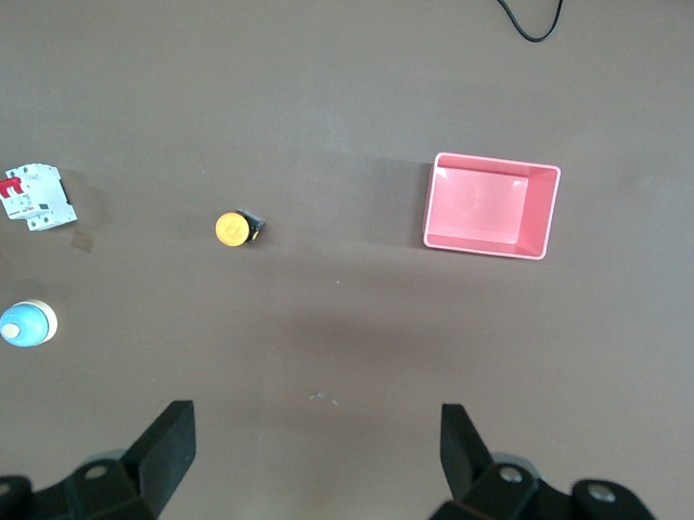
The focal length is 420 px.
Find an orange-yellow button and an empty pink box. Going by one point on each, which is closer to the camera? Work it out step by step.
Orange-yellow button: at (234, 228), depth ≈ 48.5 cm
Empty pink box: at (489, 207), depth ≈ 55.0 cm
Compare the depths: 48.5 < 55.0
Closer: orange-yellow button
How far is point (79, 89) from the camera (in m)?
0.538
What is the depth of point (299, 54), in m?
0.526
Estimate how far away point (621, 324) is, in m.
0.571
